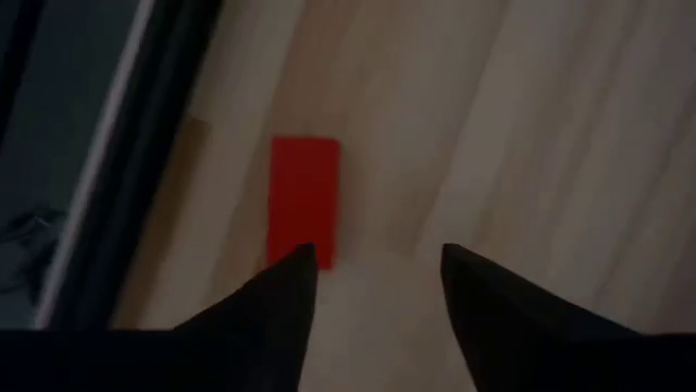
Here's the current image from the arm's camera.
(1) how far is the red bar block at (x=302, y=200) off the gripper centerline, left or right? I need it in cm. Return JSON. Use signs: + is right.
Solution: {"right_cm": -3.2}
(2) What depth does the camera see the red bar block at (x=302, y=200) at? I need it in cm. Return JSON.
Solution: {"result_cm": 15.7}
